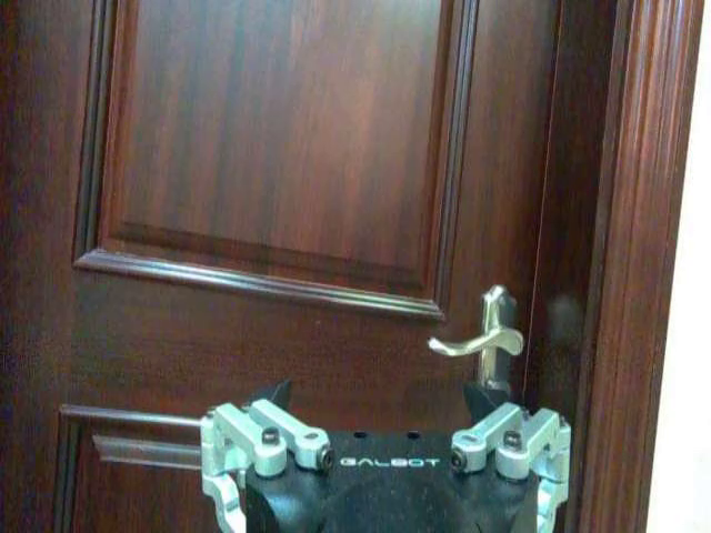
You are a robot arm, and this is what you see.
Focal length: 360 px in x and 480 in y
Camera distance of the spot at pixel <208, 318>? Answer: 44.3 centimeters
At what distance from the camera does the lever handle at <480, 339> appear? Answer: 43.5 centimeters
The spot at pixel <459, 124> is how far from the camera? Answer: 46.6 centimeters
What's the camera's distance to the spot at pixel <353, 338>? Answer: 46.3 centimeters
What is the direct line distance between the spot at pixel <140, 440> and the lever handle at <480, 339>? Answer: 42.0 centimeters
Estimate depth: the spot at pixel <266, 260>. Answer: 44.8 centimeters
